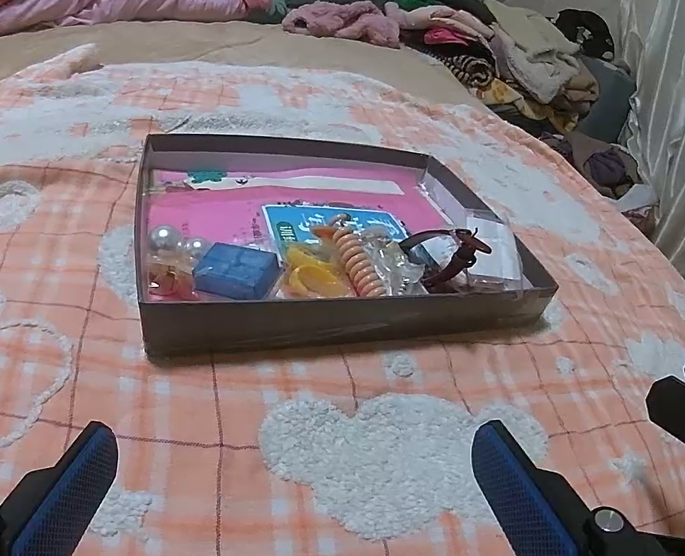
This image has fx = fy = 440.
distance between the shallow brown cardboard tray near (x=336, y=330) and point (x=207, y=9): 141.8 cm
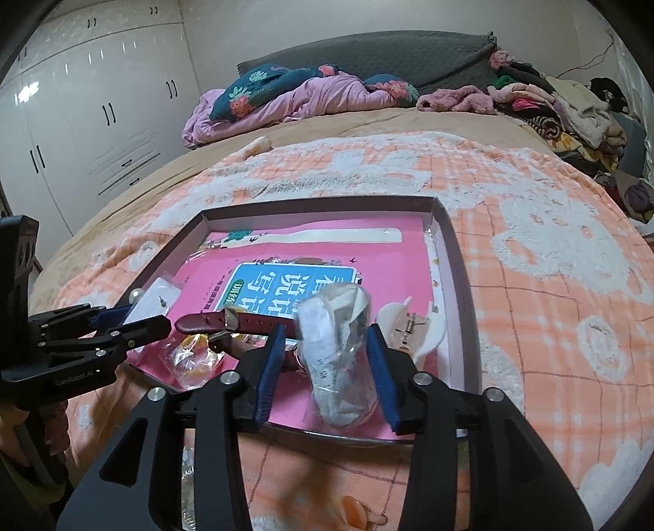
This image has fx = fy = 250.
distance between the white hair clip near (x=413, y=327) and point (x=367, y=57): 201.3 cm
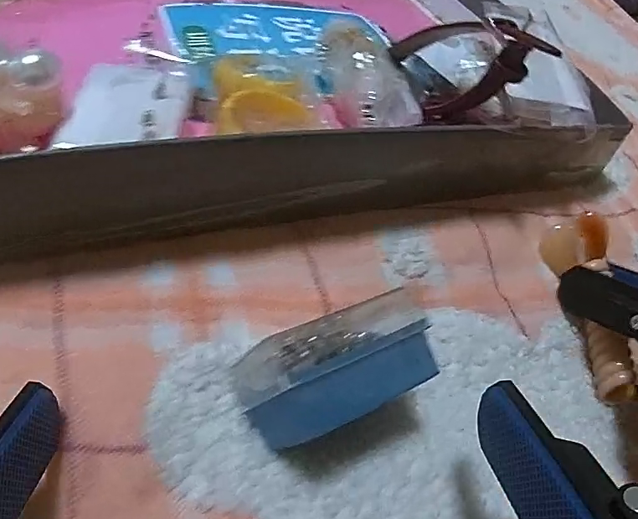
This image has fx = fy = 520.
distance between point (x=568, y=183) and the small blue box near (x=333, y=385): 18.4 cm
